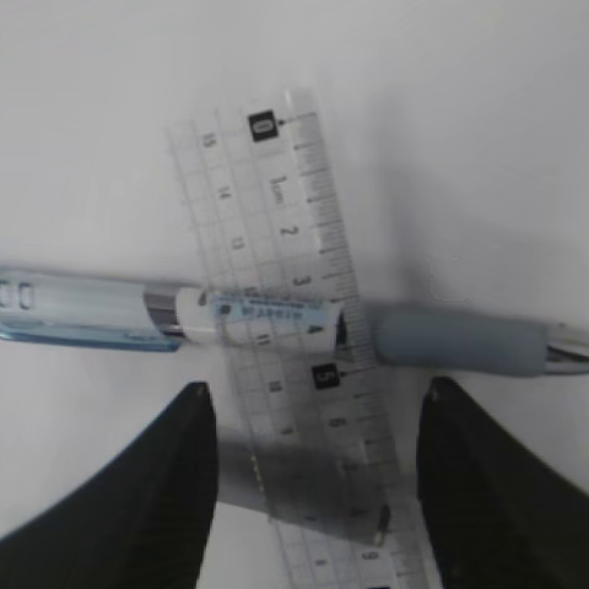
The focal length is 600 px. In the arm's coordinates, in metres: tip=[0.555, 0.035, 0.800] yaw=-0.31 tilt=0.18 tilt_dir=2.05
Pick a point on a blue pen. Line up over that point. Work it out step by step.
Blue pen: pixel (268, 325)
Where the gripper would land: (316, 385)
Gap right in the picture ≈ -0.010 m
Gap up in the picture ≈ 0.015 m
Picture right, in the arm's axes = (cos(yaw), sin(yaw)) = (cos(-0.31), sin(-0.31)) = (0.952, -0.305)
Picture up, in the arm's axes = (-sin(yaw), cos(yaw)) = (0.305, 0.952)
Move = gap right · picture right + gap up · picture up = -0.010 · (0.952, -0.305) + 0.015 · (0.305, 0.952) = (-0.005, 0.017) m
Target = tip + move = (0.555, 0.035) + (-0.005, 0.017) = (0.550, 0.052) m
Length of the move = √((-0.005)² + 0.017²) = 0.018 m
Lined up to begin with (within 0.02 m)? 0.018 < 0.02, so yes
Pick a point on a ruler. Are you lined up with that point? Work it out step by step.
Ruler: pixel (291, 330)
Where the gripper would land: (316, 385)
Gap right in the picture ≈ -0.005 m
Gap up in the picture ≈ 0.014 m
Picture right, in the arm's axes = (cos(yaw), sin(yaw)) = (cos(-0.31), sin(-0.31)) = (0.952, -0.305)
Picture up, in the arm's axes = (-sin(yaw), cos(yaw)) = (0.305, 0.952)
Move = gap right · picture right + gap up · picture up = -0.005 · (0.952, -0.305) + 0.014 · (0.305, 0.952) = (0.000, 0.015) m
Target = tip + move = (0.555, 0.035) + (0.000, 0.015) = (0.555, 0.050) m
Length of the move = √(0.000² + 0.015²) = 0.015 m
Lined up (within 0.02 m)? 0.015 < 0.02, so yes
